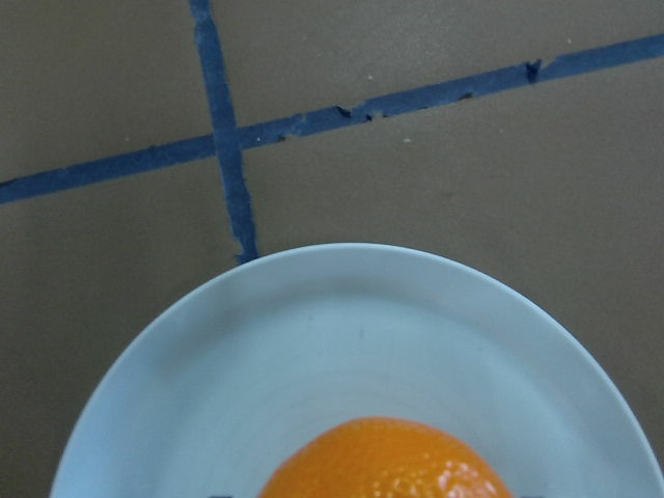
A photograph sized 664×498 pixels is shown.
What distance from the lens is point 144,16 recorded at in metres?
0.21

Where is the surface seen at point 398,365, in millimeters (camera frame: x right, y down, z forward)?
(23, 42, 170)

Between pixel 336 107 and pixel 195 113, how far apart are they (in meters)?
0.06

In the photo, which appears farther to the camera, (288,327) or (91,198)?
(91,198)

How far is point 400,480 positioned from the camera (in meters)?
0.14

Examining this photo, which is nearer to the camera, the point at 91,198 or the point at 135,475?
the point at 135,475

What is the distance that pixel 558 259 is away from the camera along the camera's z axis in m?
0.18

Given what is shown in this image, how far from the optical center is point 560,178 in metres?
0.18

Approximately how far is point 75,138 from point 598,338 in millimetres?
218

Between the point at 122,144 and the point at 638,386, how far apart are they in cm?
21.5

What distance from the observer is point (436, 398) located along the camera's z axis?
16.6cm

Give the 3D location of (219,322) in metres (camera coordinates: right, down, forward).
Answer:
(-0.040, 0.026, 0.169)

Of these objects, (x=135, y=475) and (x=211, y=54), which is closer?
(x=135, y=475)

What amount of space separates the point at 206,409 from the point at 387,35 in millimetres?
165

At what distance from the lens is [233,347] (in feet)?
0.56

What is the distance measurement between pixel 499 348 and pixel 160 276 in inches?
5.02

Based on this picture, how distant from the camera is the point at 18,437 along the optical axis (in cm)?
17.3

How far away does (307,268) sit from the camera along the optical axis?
16.7 cm

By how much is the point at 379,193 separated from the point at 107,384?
11.7 cm

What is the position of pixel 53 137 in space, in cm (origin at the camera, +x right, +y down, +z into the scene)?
(-11.7, -4.6, 20.1)

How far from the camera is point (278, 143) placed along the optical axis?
7.65 inches
